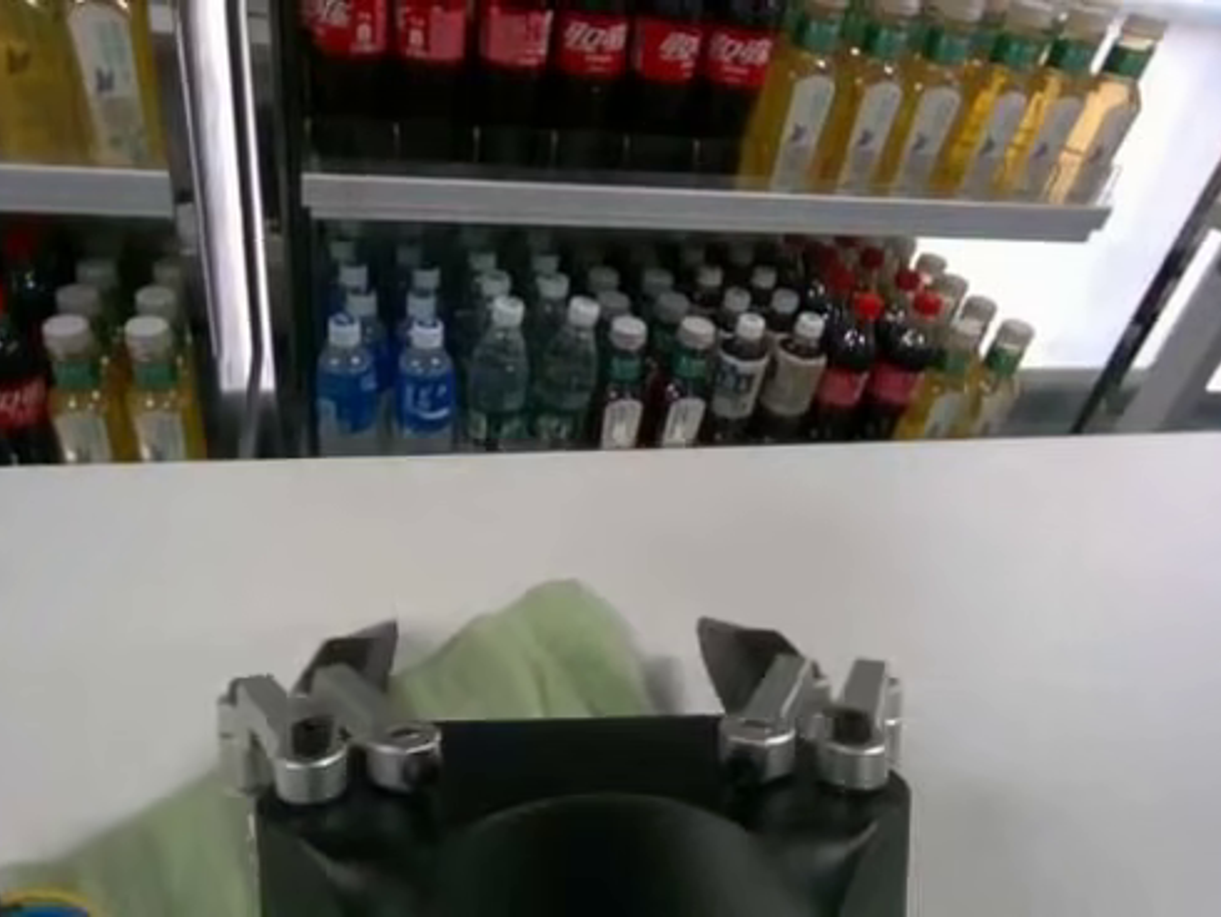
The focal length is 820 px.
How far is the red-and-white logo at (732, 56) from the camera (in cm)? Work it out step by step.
Real size ~ 6.0 cm
Opposite edges: (706, 52), (768, 62)
Size in the image = sqrt((768 - 706)**2 + (62 - 52)**2) = 63 px
Depth = focal length * real size / size in the image = 820 * 6.0 / 63 = 78.1 cm
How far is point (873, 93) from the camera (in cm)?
79.8
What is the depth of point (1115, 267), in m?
1.695
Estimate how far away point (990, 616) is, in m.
0.259
